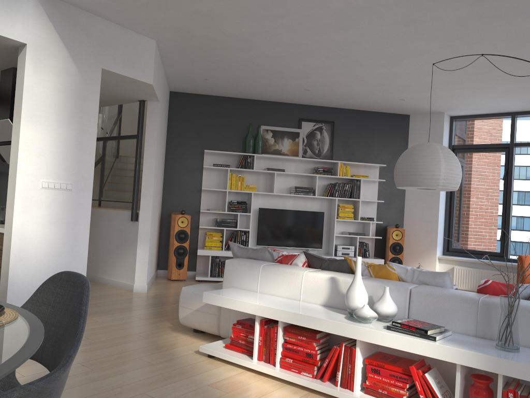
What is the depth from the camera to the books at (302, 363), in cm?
318.1
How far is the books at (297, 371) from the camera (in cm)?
319.1
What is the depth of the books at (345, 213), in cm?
769.5
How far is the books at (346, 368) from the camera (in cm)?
298.2
